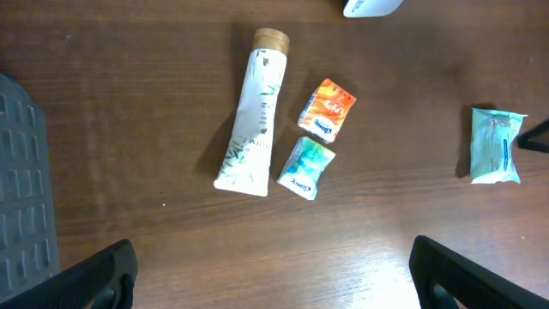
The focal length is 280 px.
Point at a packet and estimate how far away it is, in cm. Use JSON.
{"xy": [496, 147], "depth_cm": 43.0}
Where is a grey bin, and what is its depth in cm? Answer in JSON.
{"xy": [21, 197], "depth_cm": 25.8}
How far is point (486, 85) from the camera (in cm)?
47.8
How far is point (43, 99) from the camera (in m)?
0.334
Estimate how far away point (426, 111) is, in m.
0.449
